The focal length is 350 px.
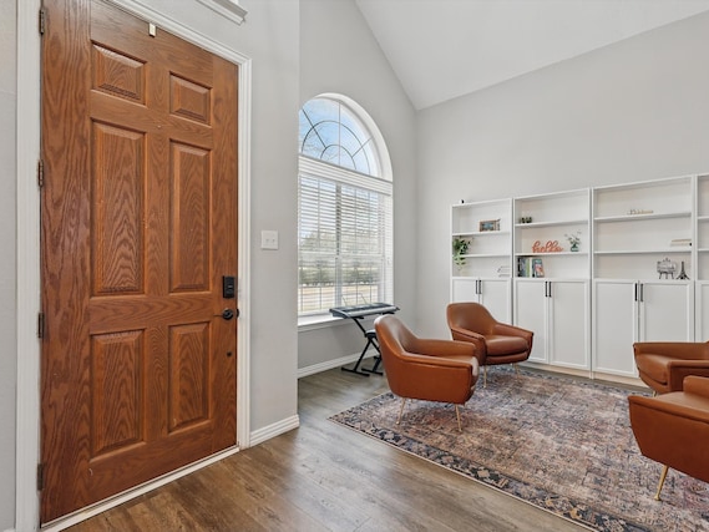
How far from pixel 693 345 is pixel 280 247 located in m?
3.56

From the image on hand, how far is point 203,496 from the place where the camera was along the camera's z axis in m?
1.92

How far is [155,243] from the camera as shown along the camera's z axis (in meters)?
2.02

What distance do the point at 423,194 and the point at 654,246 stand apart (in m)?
3.06

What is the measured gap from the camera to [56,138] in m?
1.70

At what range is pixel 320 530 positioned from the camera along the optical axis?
5.45 ft

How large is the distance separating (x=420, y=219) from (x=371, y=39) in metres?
2.65

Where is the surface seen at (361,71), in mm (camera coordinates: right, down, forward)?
(110, -2616, 4739)

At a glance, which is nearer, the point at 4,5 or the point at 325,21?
the point at 4,5

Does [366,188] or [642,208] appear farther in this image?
[366,188]

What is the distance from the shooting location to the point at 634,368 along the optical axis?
11.4ft

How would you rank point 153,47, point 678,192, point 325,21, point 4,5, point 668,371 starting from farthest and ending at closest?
point 325,21 → point 678,192 → point 668,371 → point 153,47 → point 4,5

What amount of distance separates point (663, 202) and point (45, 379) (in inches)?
206

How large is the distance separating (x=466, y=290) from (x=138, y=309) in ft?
12.8

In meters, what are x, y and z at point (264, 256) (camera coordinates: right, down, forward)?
(-0.63, -0.07, 2.53)

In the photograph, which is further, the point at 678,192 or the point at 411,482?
the point at 678,192

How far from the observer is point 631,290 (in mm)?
3504

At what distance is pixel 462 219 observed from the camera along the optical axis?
516 centimetres

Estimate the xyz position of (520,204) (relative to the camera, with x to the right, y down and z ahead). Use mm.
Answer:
(2195, -807, 4542)

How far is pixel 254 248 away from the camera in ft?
8.10

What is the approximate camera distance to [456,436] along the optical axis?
2503 millimetres

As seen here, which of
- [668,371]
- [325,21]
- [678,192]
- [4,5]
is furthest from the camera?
[325,21]

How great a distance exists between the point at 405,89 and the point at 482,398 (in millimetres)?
4576
